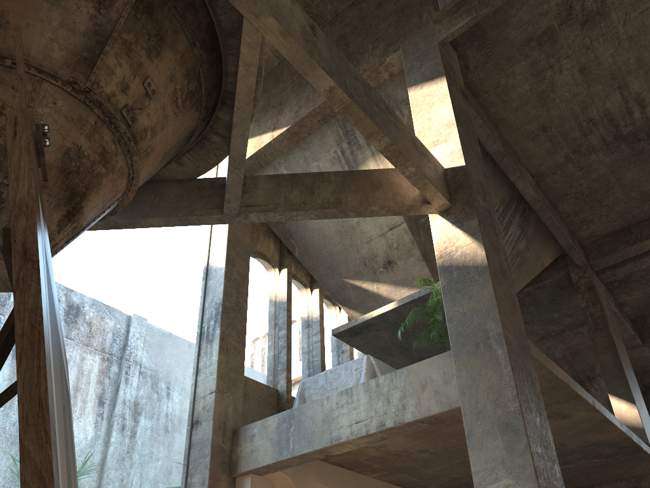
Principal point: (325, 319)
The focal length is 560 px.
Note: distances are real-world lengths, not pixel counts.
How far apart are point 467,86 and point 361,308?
4330 mm

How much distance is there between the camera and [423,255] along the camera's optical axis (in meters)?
9.86

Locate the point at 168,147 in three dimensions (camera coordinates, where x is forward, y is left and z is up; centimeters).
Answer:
(563, 158, 174)

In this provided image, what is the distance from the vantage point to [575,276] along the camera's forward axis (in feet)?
43.8

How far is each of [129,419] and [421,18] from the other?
45.4 meters

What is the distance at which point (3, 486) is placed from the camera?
4078 centimetres

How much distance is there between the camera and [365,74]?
9.38m

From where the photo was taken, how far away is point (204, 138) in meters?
6.67

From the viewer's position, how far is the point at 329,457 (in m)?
9.33

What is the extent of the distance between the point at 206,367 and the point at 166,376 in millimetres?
46034

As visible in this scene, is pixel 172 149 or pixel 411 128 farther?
pixel 411 128

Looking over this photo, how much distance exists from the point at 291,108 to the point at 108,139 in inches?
252

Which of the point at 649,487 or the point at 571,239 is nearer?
the point at 649,487

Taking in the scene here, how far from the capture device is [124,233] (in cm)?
2567

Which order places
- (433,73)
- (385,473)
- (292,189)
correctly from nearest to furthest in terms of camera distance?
(292,189)
(433,73)
(385,473)

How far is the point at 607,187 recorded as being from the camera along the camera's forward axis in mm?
11856

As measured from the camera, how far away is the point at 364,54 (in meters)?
9.55

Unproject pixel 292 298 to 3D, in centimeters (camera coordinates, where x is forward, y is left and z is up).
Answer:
(6329, 364, 233)

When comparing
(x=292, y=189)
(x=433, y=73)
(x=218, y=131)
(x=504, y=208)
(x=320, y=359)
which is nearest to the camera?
(x=218, y=131)

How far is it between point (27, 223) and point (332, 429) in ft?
22.6

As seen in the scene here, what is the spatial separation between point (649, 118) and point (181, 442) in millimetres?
47809

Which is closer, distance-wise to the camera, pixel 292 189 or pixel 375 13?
pixel 292 189

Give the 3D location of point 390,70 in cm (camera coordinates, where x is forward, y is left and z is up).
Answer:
(934, -110, 417)
